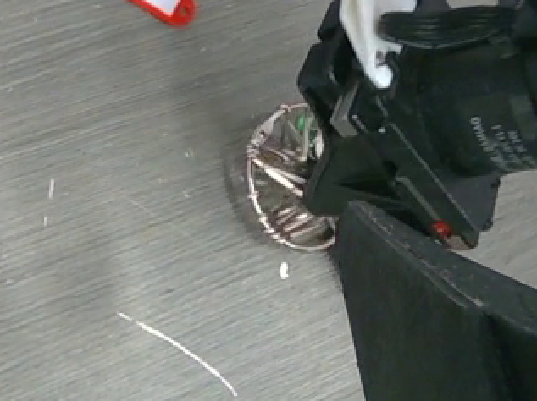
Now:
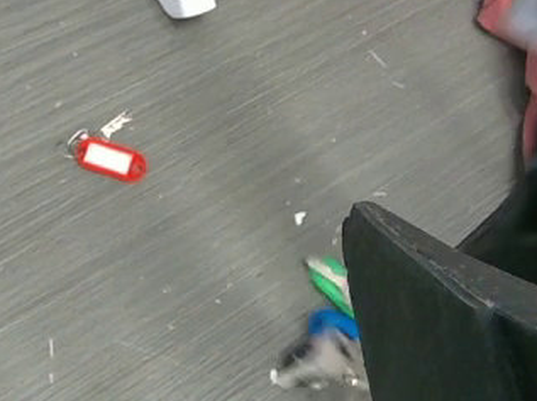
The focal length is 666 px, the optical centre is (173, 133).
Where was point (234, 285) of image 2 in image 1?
[263, 165]
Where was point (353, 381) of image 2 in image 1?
hidden
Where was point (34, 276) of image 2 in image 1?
[46, 106]
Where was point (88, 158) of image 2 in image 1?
out of view
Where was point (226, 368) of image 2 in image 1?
[235, 250]
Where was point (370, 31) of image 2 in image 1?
out of view
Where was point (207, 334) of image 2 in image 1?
[223, 210]
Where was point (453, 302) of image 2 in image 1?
on the gripper
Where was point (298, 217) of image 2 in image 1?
hidden
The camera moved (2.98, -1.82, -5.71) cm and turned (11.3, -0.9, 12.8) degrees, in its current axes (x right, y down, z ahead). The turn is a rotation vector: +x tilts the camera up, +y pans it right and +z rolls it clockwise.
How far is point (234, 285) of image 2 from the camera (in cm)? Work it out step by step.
Match in image 1: (263, 165)
Lens distortion: small
Corrected for the turn = (263, 165) rotated by (-11.3, 0.9, -12.8) degrees = (296, 276)
Parallax in x = 296 - 234 = 62 px
Pixels from centre = 296 - 173 = 123 px
Depth = (focal length · move right - pixels from centre · move ahead) / parallax = (666 · 2.98 - 123 · (-5.71)) / 62 = (1984.68 - (-702.33)) / 62 = 2687.01 / 62 = 43.3 cm
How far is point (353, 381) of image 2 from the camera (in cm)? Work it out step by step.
Match in image 1: hidden, so can't triangulate
Depth ≈ 41.7 cm
